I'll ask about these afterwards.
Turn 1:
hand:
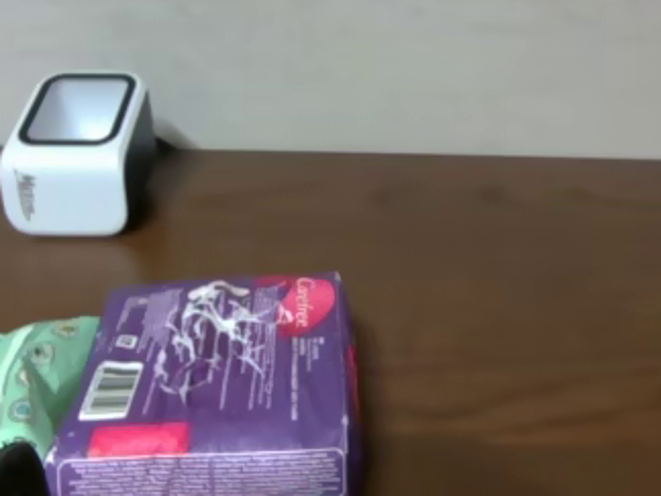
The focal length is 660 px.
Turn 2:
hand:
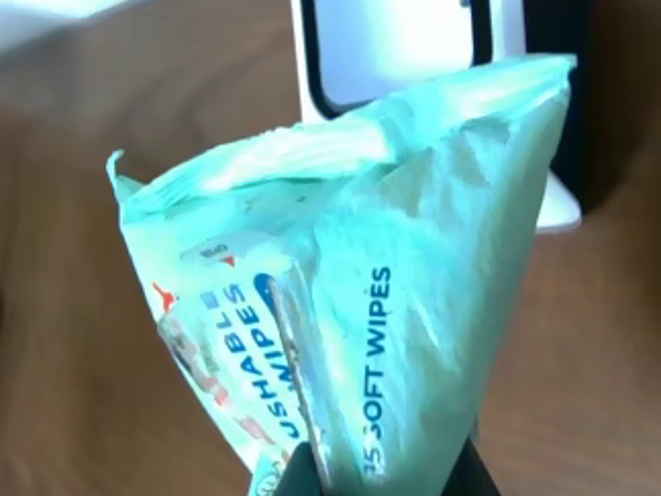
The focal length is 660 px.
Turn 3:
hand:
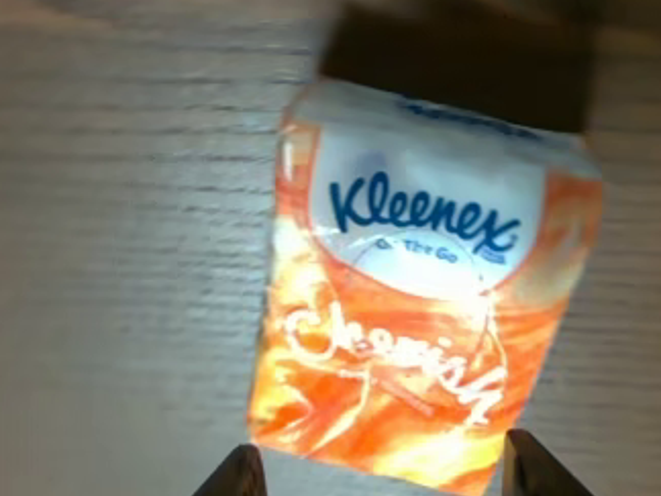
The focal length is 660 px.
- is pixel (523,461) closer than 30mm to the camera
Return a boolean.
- false
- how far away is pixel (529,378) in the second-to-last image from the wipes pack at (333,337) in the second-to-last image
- 164mm
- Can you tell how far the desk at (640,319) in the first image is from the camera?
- 387mm
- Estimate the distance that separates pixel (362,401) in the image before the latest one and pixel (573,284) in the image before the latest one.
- 164mm
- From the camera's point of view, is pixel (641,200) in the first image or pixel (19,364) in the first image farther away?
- pixel (641,200) in the first image
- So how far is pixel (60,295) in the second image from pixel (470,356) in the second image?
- 458mm
